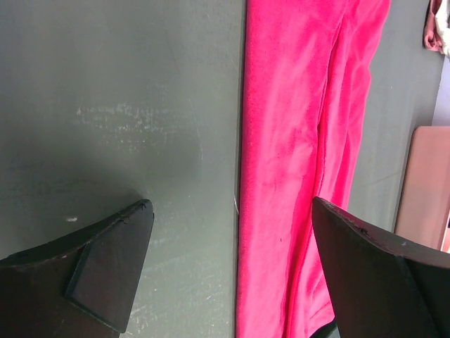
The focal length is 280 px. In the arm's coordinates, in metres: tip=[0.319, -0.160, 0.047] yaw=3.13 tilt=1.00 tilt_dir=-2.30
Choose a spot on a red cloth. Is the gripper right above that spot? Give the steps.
Red cloth: pixel (310, 48)
Going straight down, the gripper lands at: (191, 192)
Offset right in the picture ≈ 0.113 m
Offset up in the picture ≈ 0.101 m
Picture right, in the arm's axes = (cos(yaw), sin(yaw)) = (cos(3.13), sin(3.13)) = (-1.000, 0.012)
Picture up, in the arm's axes = (-sin(yaw), cos(yaw)) = (-0.012, -1.000)
Move = offset right · picture right + offset up · picture up = 0.113 · (-1.000, 0.012) + 0.101 · (-0.012, -1.000) = (-0.114, -0.100) m
New position = tip + move = (0.319, -0.160) + (-0.114, -0.100) = (0.205, -0.260) m
Distance to move = √((-0.114)² + (-0.100)²) = 0.152 m
Lined up (within 0.02 m)? 0.152 ≥ 0.02, so no
